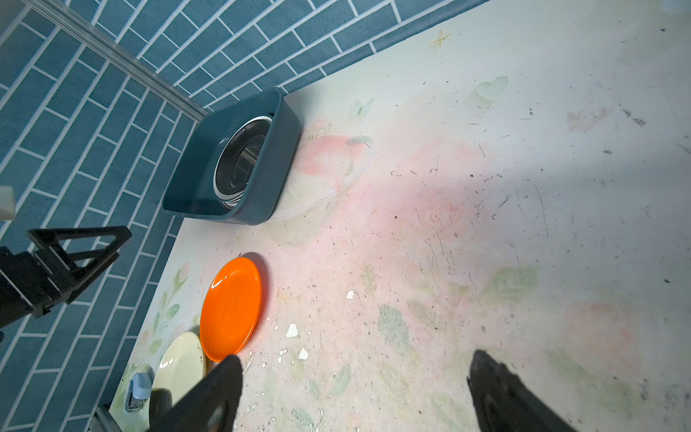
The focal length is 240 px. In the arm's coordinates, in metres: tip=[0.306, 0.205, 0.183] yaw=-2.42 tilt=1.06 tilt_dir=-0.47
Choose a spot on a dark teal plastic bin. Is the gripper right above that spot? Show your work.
Dark teal plastic bin: pixel (276, 160)
Going straight down, the gripper lands at: (450, 362)
Gap right in the image: about -0.222 m
Gap up in the image: about 0.287 m
Image right, in the arm's axes = (cos(yaw), sin(yaw)) = (cos(-2.42), sin(-2.42)) = (-0.751, -0.661)
Image up, in the arm's axes = (-sin(yaw), cos(yaw)) = (0.661, -0.751)
Move = gap right * image right + gap up * image up = -0.222 * (-0.751, -0.661) + 0.287 * (0.661, -0.751) = (0.356, -0.069) m
Target = tip + move = (0.306, 0.205) + (0.356, -0.069) = (0.662, 0.136) m
Distance to move = sqrt(0.356^2 + (-0.069)^2) = 0.363 m
Lined up (within 0.02 m)? 0.363 >= 0.02, so no
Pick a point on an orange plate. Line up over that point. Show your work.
Orange plate: pixel (231, 309)
Going straight down, the gripper lands at: (450, 362)
Gap right in the image: about -0.337 m
Gap up in the image: about 0.074 m
Image right, in the arm's axes = (cos(yaw), sin(yaw)) = (cos(-2.42), sin(-2.42)) = (-0.751, -0.661)
Image up, in the arm's axes = (-sin(yaw), cos(yaw)) = (0.661, -0.751)
Move = gap right * image right + gap up * image up = -0.337 * (-0.751, -0.661) + 0.074 * (0.661, -0.751) = (0.302, 0.167) m
Target = tip + move = (0.306, 0.205) + (0.302, 0.167) = (0.608, 0.372) m
Distance to move = sqrt(0.302^2 + 0.167^2) = 0.345 m
Lined up before the move (within 0.02 m)? 0.345 >= 0.02, so no
